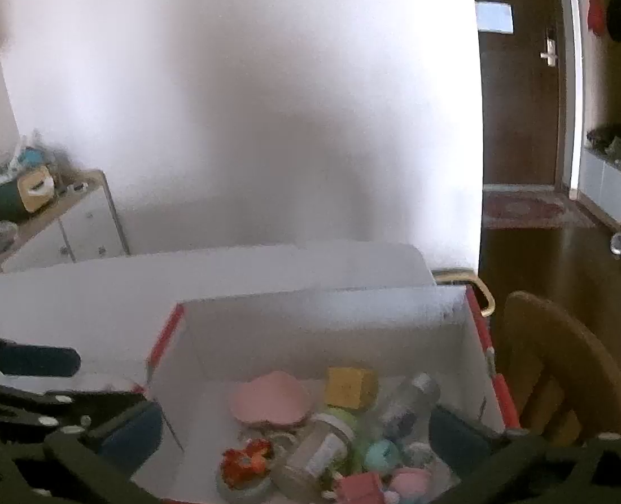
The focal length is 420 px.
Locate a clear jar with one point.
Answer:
[315,457]

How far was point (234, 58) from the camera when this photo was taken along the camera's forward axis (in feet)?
3.721

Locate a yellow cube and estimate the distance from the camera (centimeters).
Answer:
(350, 387), 31.9 centimeters

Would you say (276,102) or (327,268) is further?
(276,102)

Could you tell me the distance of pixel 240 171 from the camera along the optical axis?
1.301m

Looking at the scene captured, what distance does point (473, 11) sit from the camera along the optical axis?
99.8cm

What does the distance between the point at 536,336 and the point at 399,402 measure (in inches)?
8.65

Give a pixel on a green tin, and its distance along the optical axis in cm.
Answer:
[248,493], 28.0 cm

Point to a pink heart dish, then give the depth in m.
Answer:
(270, 401), 0.362 m

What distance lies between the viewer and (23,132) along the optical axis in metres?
1.258

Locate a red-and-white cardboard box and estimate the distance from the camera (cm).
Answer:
(329, 308), 37.2 cm

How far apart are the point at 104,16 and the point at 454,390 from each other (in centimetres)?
138.1

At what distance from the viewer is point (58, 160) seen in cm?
131.2

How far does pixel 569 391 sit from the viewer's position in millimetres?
371

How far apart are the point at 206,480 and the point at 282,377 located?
0.121 metres

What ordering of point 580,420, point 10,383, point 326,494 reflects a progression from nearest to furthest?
point 326,494
point 580,420
point 10,383

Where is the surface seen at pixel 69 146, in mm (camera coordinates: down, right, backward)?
(-400, -840, -1287)

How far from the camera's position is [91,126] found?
1.250 meters

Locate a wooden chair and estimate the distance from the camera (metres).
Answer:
[566,375], 0.377 metres

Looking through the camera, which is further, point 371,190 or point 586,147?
point 586,147

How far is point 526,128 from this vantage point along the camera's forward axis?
8.259 feet

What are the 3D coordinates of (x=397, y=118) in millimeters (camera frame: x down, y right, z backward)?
(-399, 254, -1181)

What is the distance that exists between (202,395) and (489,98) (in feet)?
8.788
